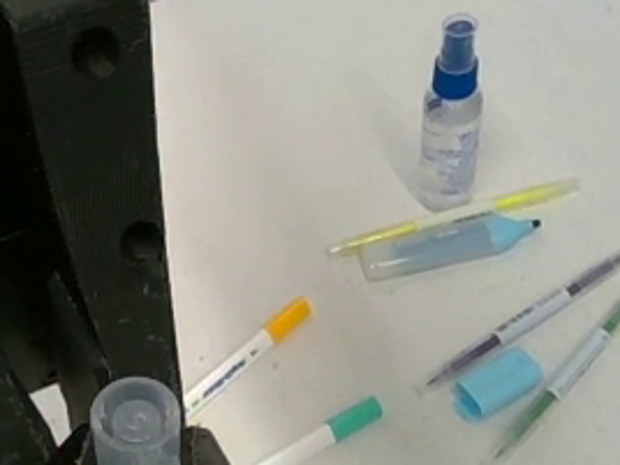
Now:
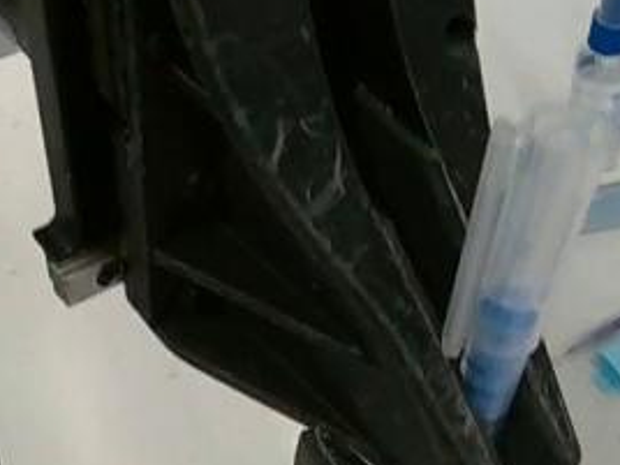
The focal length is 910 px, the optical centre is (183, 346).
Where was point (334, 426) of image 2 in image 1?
moved
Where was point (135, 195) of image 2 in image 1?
moved
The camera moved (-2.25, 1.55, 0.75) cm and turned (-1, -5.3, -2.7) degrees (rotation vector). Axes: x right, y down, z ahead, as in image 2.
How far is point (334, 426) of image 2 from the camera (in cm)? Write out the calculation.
Match in image 1: it moved, so can't triangulate
Depth ≈ 17.3 cm
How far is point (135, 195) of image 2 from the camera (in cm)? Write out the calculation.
Match in image 1: it moved, so can't triangulate
Depth ≈ 16.7 cm
